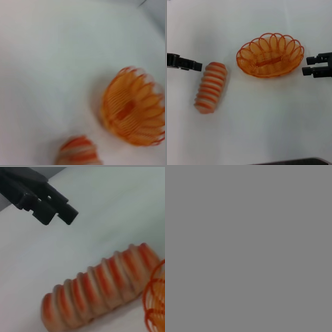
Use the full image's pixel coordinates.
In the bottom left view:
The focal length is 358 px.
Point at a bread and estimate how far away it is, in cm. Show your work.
Pixel: (98, 287)
Opposite edges: (41, 319), (158, 258)
Size in the image = √((158 − 41)² + (319 − 258)²) = 132 px
Real size ≈ 14.2 cm
Distance from the camera = focal length × real size / size in the image = 358 × 14.2 / 132 = 38.5 cm
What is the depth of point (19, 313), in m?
0.47
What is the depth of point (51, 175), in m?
0.92
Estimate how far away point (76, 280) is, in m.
0.40
